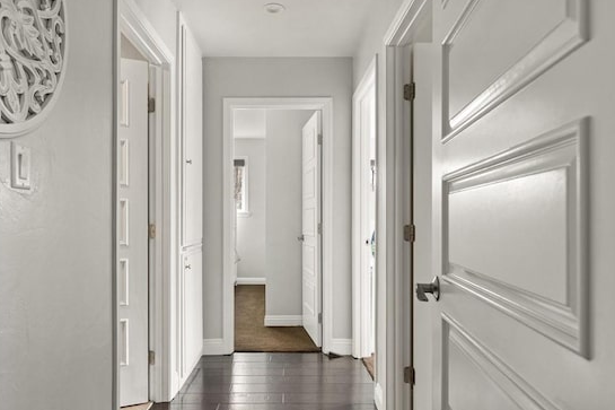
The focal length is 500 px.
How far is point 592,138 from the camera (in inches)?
23.9

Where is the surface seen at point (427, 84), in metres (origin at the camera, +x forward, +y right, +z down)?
(2.67, 0.63, -0.63)

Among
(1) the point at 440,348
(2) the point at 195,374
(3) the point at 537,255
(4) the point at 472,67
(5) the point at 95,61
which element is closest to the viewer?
(3) the point at 537,255

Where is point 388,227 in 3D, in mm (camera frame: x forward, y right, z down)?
(2673, 427, 119)

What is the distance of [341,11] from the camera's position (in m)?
3.27

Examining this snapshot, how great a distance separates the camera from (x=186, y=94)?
11.2 ft

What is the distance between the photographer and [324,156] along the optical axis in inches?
164

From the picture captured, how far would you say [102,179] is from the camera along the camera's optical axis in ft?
6.14

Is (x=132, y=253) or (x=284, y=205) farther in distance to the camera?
(x=284, y=205)

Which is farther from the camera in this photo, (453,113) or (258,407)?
(258,407)

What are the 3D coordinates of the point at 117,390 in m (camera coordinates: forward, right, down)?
(2.01, -0.76, 0.75)

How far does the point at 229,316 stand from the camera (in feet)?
13.4

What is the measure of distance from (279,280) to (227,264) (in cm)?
111

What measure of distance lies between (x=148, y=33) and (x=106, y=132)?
84 centimetres

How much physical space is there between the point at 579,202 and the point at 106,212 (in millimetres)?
1692

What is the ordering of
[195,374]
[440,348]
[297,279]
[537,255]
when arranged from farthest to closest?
[297,279] → [195,374] → [440,348] → [537,255]

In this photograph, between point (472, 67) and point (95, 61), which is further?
point (95, 61)

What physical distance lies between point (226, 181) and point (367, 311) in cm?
153

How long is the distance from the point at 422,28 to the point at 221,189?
2.19 metres

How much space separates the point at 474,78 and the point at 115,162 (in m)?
1.49

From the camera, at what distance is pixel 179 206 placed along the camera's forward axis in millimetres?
3217

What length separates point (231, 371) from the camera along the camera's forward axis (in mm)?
3613

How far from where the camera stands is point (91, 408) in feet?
5.83
